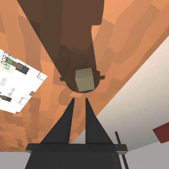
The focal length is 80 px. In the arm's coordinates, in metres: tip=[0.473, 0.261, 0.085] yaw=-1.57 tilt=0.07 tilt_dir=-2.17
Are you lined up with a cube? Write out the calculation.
Cube: pixel (84, 79)
Going straight down, the gripper lands at: (79, 82)
Offset right in the image ≈ 0.009 m
Offset up in the image ≈ 0.006 m
Image right, in the arm's axes = (cos(yaw), sin(yaw)) = (cos(-1.57), sin(-1.57)) = (0.001, -1.000)
Image up, in the arm's axes = (-sin(yaw), cos(yaw)) = (1.000, 0.001)
Move = offset right · image right + offset up · image up = 0.009 · (0.001, -1.000) + 0.006 · (1.000, 0.001) = (0.006, -0.009) m
New position = tip + move = (0.473, 0.261) + (0.006, -0.009) = (0.479, 0.252) m
Distance to move = √(0.006² + (-0.009)²) = 0.011 m
Lined up (within 0.02 m)? 0.011 < 0.02, so yes
